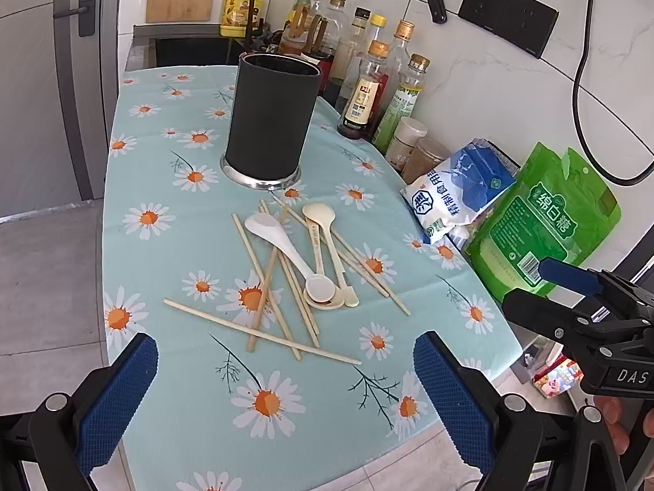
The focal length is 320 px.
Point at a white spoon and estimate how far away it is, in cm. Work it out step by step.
Pixel: (265, 226)
Edges: (253, 214), (331, 299)
Apparent span = √((331 - 253)² + (299 - 214)²) = 115 px
Actual span ≈ 13.1 cm
Depth = focal length × actual span / apparent span = 320 × 13.1 / 115 = 36.5 cm
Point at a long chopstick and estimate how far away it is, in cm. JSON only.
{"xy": [230, 324], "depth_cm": 28.4}
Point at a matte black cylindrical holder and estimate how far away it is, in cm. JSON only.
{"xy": [276, 89], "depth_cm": 32.9}
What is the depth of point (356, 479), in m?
0.911
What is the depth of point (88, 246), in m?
1.300
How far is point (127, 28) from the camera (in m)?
0.892
